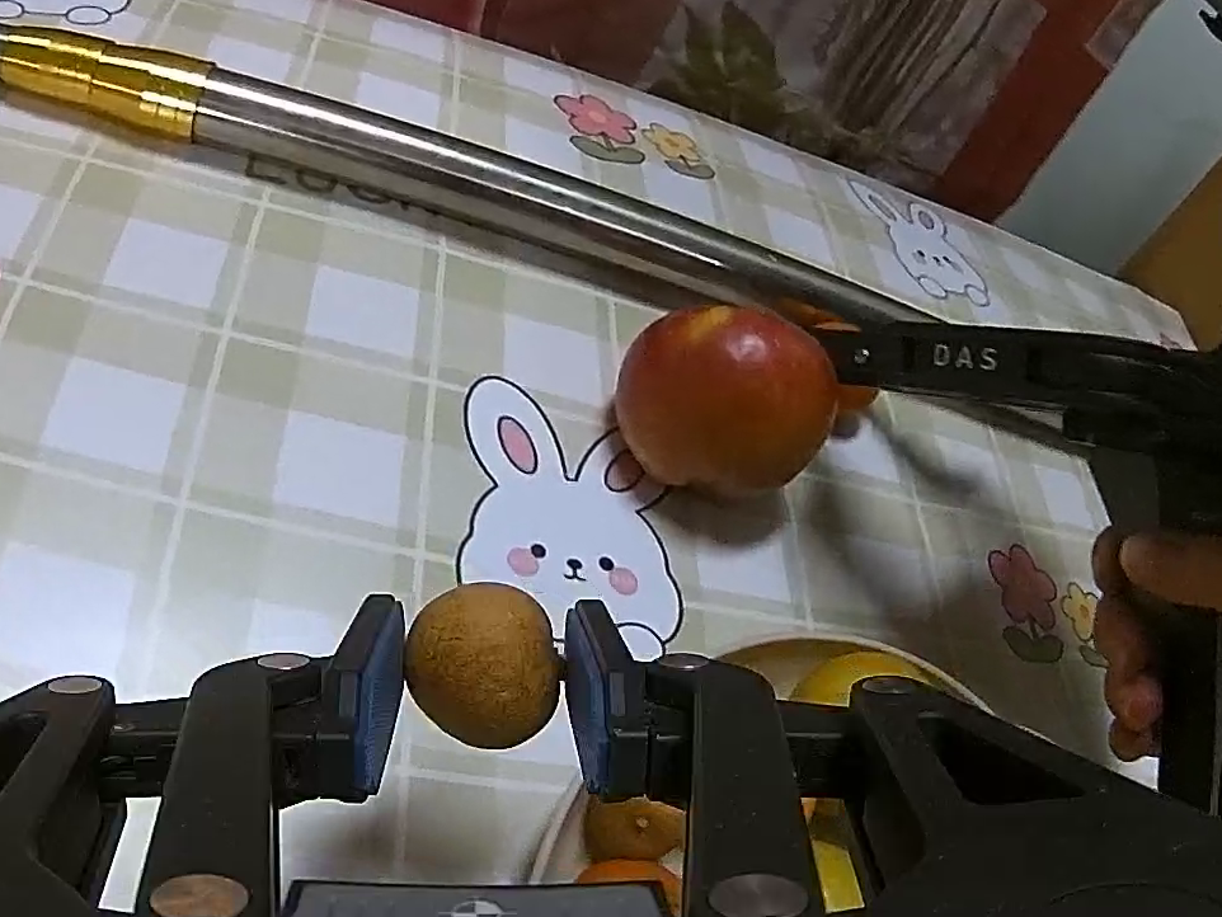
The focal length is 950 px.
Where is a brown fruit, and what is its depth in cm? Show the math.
Position in the image: (479, 644)
Edges: (481, 583), (481, 747)
Span in pixels = 747 - 583 = 164 px
True span ≈ 2.5 cm
Distance = focal length × true span / span in pixels = 950 × 2.5 / 164 = 14.5 cm
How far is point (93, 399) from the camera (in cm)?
24.9
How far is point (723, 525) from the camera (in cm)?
30.1
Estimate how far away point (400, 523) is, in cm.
26.1
